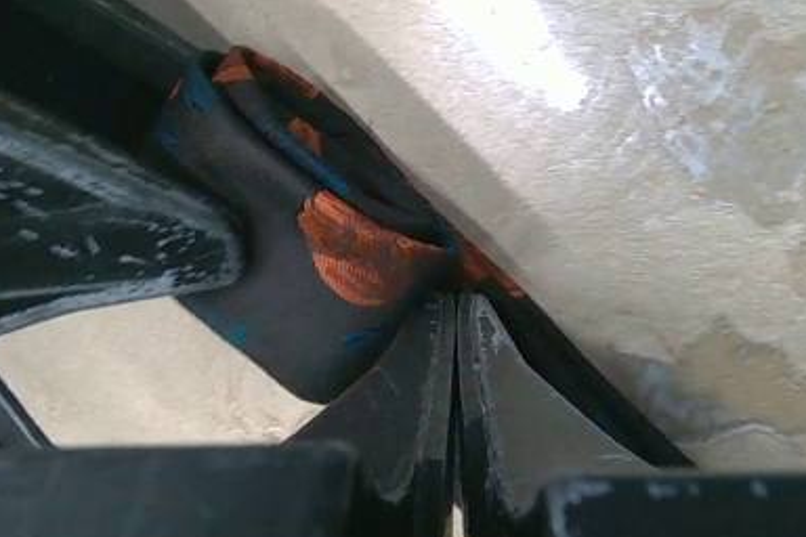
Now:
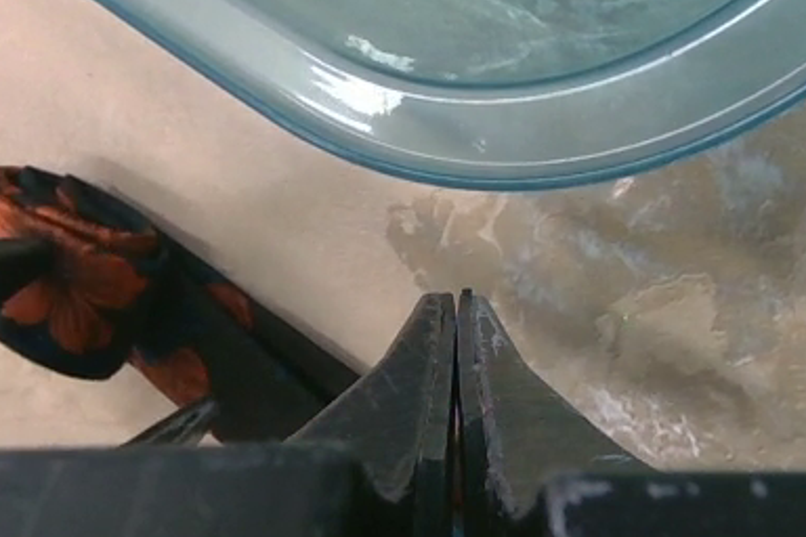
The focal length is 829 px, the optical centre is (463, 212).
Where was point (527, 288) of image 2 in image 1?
out of view
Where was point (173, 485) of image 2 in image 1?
on the gripper
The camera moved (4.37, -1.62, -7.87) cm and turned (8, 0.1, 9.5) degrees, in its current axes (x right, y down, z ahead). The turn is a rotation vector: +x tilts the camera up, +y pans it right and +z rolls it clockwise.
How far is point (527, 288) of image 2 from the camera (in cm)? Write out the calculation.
In image 1: out of view, so can't triangulate
Depth by eye ≈ 20.2 cm
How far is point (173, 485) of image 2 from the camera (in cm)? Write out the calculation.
In image 1: it moves with the camera, so can't triangulate
Depth by eye ≈ 3.3 cm
